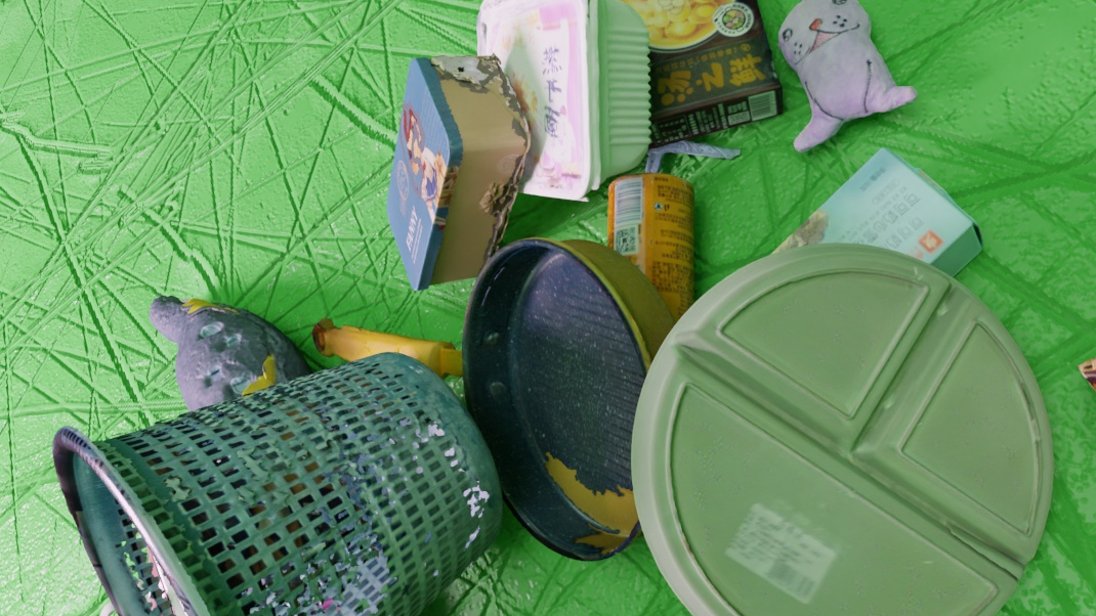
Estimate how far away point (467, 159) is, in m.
0.63
